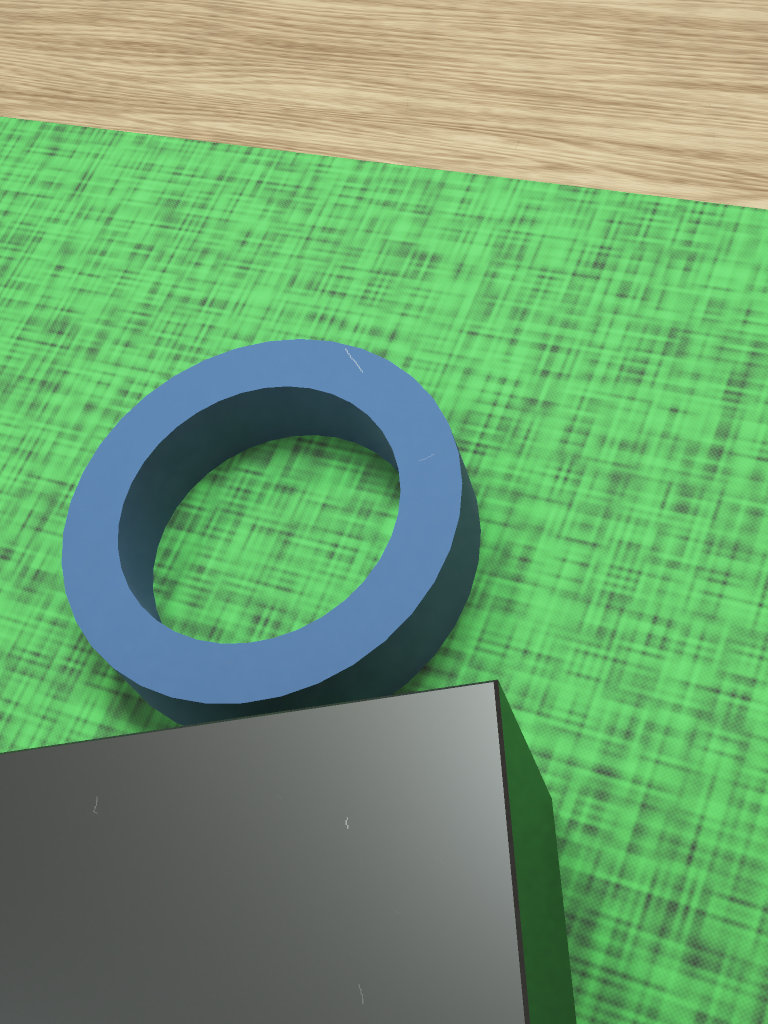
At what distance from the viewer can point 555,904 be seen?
30.6cm

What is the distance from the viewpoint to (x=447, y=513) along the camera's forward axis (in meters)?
0.352

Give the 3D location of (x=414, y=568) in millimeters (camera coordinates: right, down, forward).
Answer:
(7, 14, 347)

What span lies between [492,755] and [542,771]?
0.074m

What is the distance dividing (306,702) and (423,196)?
6.90 inches

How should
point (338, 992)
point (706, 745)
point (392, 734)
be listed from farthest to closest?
point (706, 745) > point (392, 734) > point (338, 992)

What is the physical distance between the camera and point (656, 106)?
1.282 m

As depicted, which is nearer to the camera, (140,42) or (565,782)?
(565,782)

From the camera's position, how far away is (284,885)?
266 millimetres

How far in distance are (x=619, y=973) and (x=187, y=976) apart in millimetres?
101

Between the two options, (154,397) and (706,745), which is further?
(154,397)

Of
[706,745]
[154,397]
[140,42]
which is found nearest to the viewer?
[706,745]

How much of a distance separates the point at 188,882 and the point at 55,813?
1.31 inches

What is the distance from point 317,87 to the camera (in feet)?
4.614

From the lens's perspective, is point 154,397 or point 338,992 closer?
point 338,992

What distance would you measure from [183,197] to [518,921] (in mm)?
291

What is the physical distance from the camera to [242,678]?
0.343 m

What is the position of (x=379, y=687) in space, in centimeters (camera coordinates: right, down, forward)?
(-0.1, 4.3, 35.2)

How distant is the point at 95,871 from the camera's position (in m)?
0.277

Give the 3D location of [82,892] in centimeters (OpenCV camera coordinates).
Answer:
(-5.8, 7.3, 27.5)

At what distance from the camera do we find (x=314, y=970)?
256 mm

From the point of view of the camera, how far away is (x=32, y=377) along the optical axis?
0.444 meters

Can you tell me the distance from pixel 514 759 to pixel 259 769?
1.96 inches
